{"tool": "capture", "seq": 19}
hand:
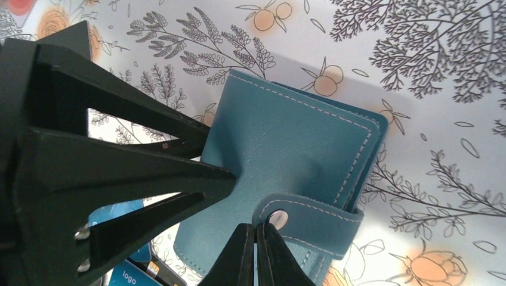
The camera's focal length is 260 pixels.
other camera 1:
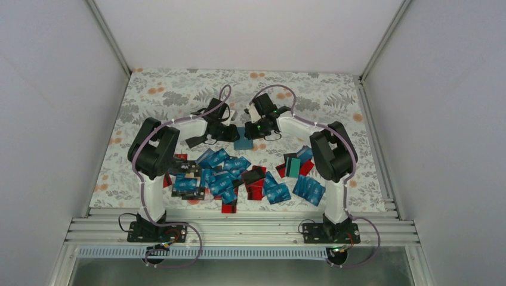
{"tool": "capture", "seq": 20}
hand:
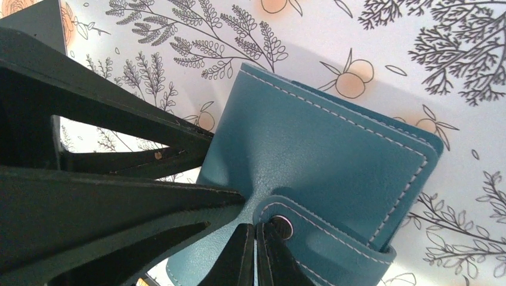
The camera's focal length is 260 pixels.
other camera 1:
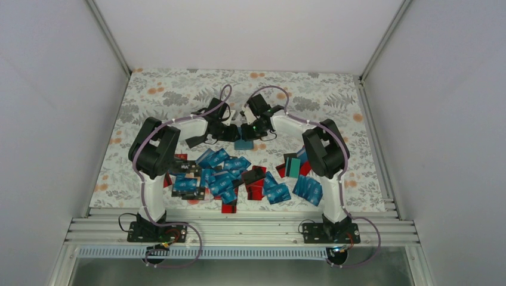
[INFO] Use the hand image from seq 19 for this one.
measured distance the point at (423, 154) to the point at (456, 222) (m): 0.030
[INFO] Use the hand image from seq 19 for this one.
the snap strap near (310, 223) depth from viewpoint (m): 0.099
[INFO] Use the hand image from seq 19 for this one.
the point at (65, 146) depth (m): 0.068
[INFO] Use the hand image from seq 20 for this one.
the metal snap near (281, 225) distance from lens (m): 0.092
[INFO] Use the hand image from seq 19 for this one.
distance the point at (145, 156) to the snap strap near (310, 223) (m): 0.065
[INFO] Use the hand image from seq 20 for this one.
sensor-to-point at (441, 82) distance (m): 0.086
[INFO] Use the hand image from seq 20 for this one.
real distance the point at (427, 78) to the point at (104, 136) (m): 0.162
